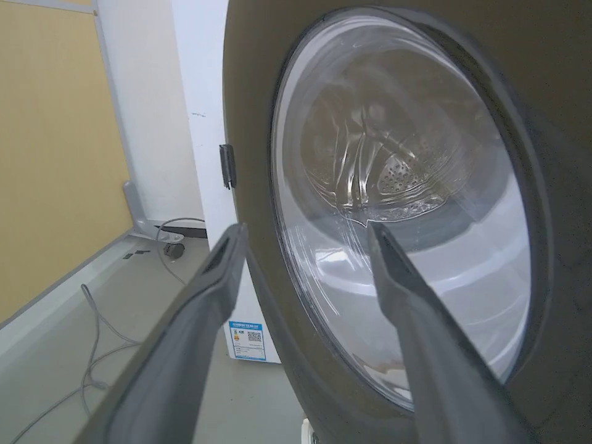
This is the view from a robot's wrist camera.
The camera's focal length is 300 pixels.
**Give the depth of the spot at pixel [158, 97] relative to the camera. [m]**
0.946 metres

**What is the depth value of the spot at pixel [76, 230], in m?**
0.895 metres

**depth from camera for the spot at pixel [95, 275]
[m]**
1.004 metres

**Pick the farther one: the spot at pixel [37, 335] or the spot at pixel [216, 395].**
the spot at pixel [37, 335]

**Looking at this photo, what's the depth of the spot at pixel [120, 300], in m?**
0.902 metres

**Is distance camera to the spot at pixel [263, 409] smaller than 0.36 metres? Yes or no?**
no

